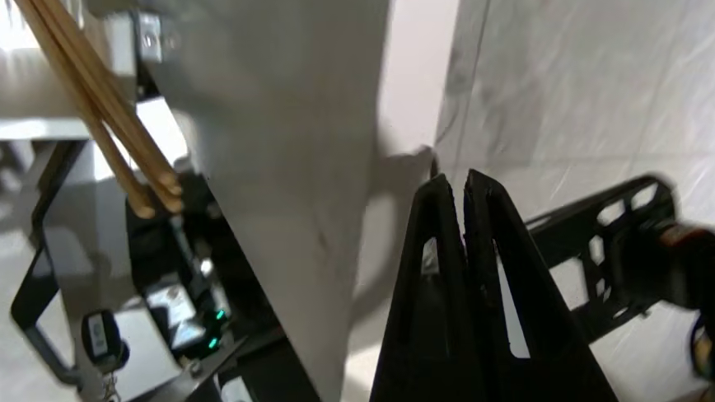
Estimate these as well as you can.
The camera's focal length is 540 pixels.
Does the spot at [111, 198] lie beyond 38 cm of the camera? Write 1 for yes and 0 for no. 1
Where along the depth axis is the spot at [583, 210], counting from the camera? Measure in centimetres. 49.4 cm
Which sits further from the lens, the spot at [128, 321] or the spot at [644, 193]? The spot at [128, 321]
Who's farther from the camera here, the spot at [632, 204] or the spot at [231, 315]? The spot at [231, 315]
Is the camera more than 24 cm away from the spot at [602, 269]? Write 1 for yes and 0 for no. 1
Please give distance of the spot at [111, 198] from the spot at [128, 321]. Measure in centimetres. 15.6 cm
